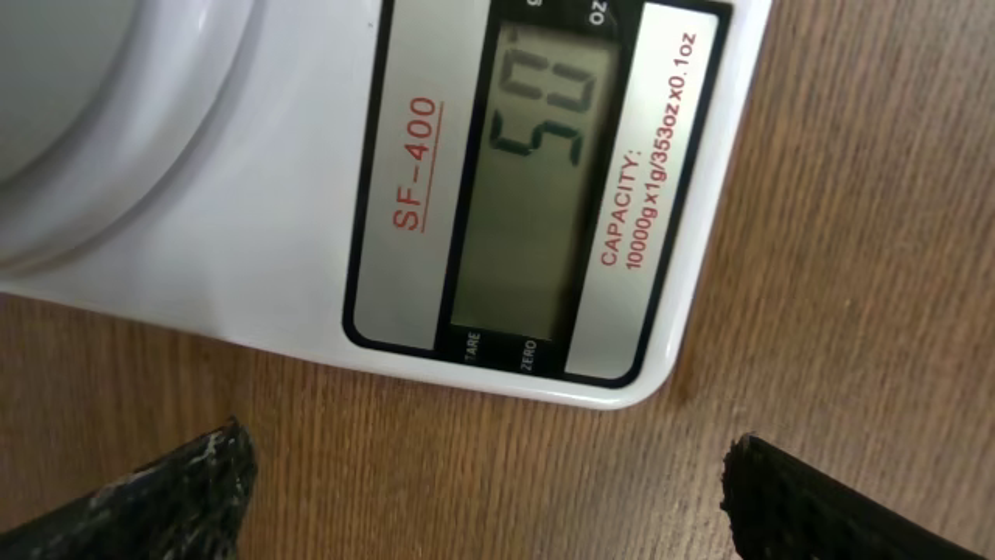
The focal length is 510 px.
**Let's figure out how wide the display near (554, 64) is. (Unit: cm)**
about 2.0 cm

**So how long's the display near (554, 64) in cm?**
about 5.2 cm

